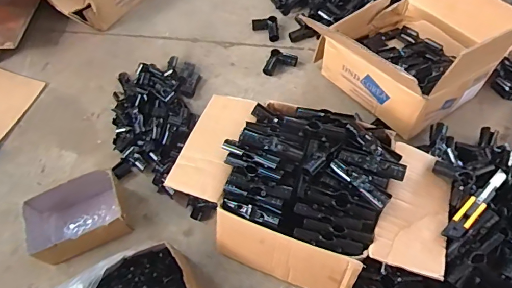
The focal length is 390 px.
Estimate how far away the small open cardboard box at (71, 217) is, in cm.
90.0
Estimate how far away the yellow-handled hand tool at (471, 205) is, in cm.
76.2
